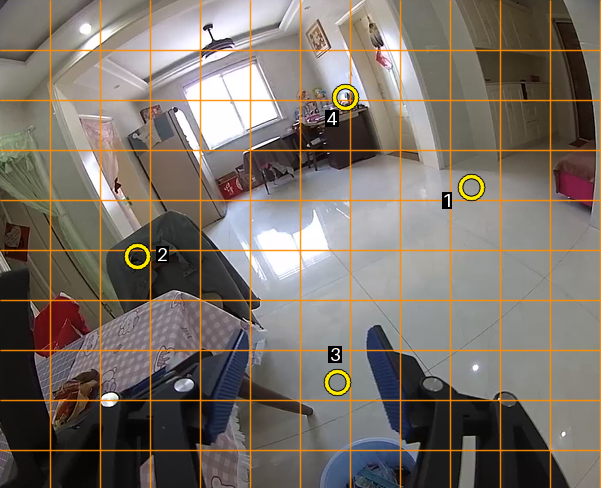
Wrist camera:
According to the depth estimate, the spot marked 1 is 1.9m from the camera.
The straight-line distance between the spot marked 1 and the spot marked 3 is 1.9m.
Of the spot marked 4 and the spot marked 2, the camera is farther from the spot marked 4.
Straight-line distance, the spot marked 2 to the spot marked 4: 3.8m.
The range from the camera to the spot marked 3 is 0.9m.
